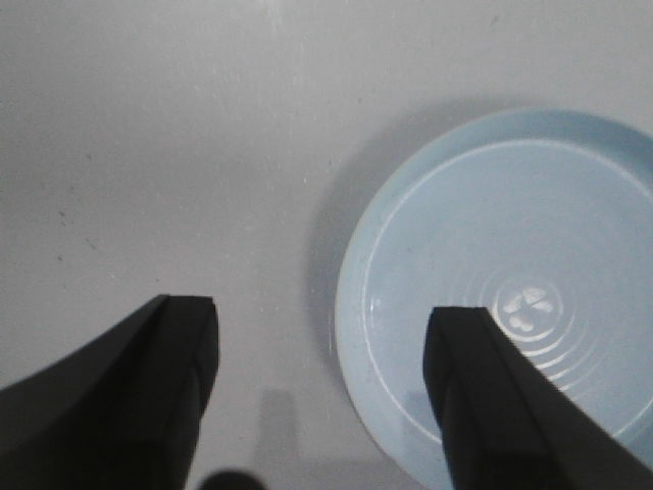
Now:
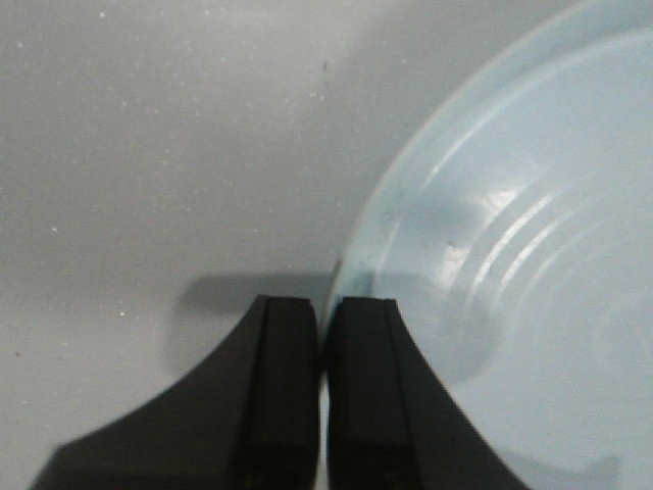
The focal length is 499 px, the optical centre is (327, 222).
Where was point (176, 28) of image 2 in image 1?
[269, 147]
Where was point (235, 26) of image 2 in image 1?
[296, 146]
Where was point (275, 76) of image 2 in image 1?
[315, 168]
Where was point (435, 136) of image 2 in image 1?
[396, 196]
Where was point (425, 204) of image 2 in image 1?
[394, 232]
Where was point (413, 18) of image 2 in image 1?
[381, 140]
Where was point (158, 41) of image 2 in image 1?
[260, 153]
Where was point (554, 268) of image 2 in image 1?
[469, 268]
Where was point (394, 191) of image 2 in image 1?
[377, 225]
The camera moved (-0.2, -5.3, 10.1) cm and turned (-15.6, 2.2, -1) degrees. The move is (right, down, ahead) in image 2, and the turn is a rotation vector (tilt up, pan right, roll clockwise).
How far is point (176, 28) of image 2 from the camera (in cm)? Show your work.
Same point in image 1: (269, 147)
Lens distortion: small
Corrected for the turn = (269, 147) rotated by (15.6, -2.2, 1) degrees = (246, -4)
Disparity in x = 246 - 176 = 70 px
Pixels from centre = 246 - 327 = -81 px
Depth = (focal length * move right - pixels from centre * move ahead) / disparity = (499 * (-0.2) - (-81) * 10.1) / 70 = (-99.8 - (-818.1)) / 70 = 718.3 / 70 = 10.3 cm
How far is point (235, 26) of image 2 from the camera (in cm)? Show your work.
Same point in image 1: (296, 146)
Lens distortion: small
Corrected for the turn = (296, 146) rotated by (15.6, -2.2, 1) degrees = (276, -4)
Disparity in x = 276 - 235 = 41 px
Pixels from centre = 276 - 327 = -51 px
Depth = (focal length * move right - pixels from centre * move ahead) / disparity = (499 * (-0.2) - (-51) * 10.1) / 41 = (-99.8 - (-515.1)) / 41 = 415.3 / 41 = 10.1 cm
